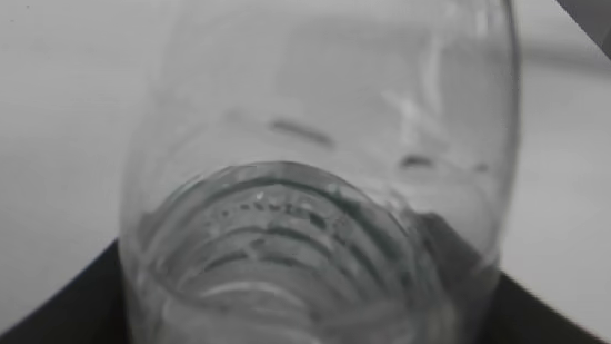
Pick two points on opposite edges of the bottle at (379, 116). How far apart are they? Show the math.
Physical span ≈ 20.0 cm
Opposite edges: (150, 100), (517, 126)
Span in the image = √((517 − 150)² + (126 − 100)²) = 368 px
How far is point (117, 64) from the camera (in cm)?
29.8
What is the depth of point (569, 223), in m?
0.238
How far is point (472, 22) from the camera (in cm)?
41.2
